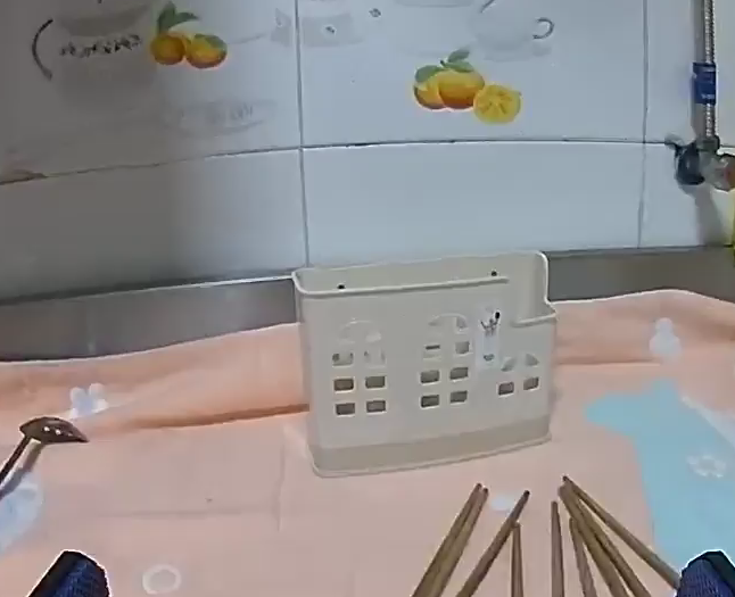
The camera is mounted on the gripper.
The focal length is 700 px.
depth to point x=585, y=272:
26 inches.
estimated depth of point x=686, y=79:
25 inches.
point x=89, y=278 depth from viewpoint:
24 inches.
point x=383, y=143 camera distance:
24 inches.
